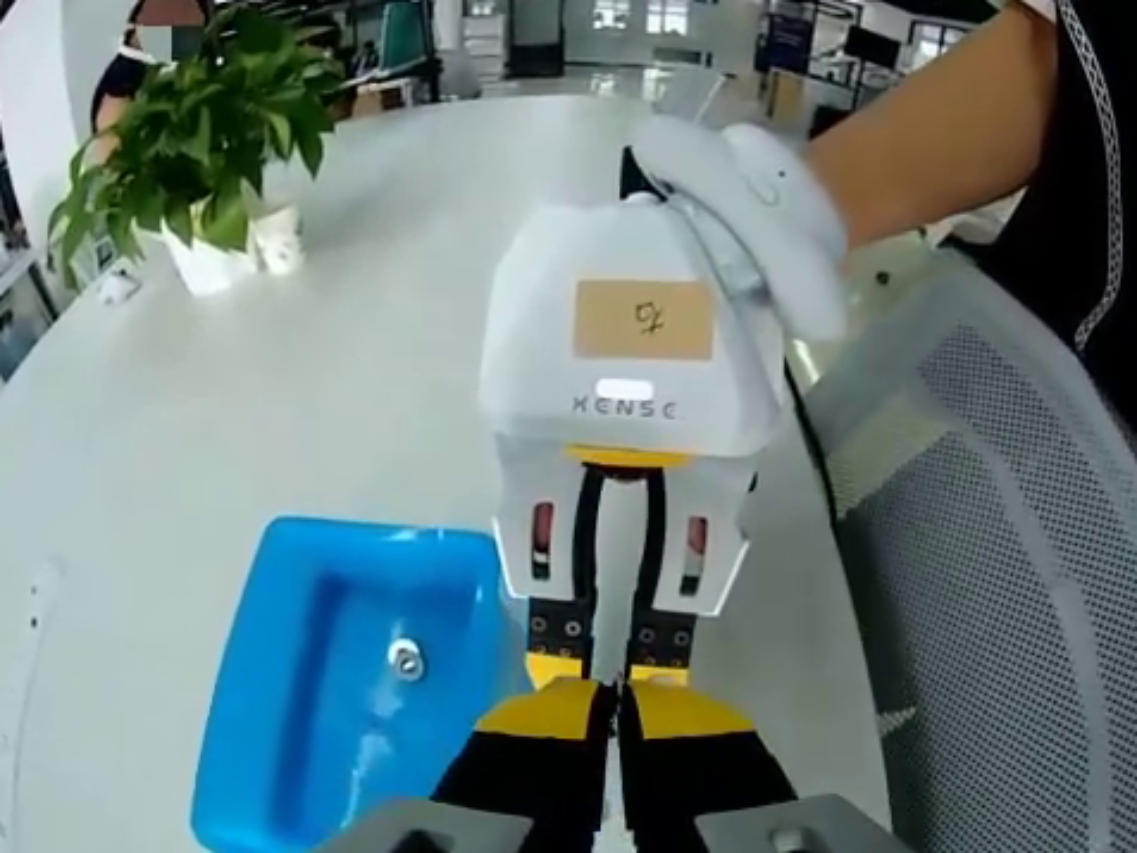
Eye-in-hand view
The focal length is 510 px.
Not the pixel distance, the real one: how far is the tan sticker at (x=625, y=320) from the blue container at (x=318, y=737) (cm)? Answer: 23.3 centimeters.
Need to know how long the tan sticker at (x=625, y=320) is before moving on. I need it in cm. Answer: 2.5 centimeters.
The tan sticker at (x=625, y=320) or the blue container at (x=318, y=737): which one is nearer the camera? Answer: The tan sticker.
